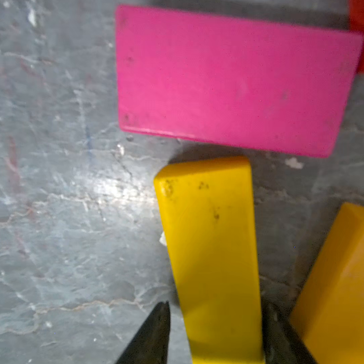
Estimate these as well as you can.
est. distance the yellow bar at [212, 261] to the amber bar at [359, 288]: 5.1 cm.
the magenta block at [232, 79] distance from lens: 5.9 cm.
range to the yellow bar at [212, 261]: 7.5 cm.
the amber bar at [359, 288] depth from viewpoint: 6.6 cm.
the point at [39, 75] or the point at [284, 106] in front: The point at [284, 106].
the point at [302, 253] depth (from camera): 8.3 cm.
the point at [163, 211] distance to camera: 7.3 cm.
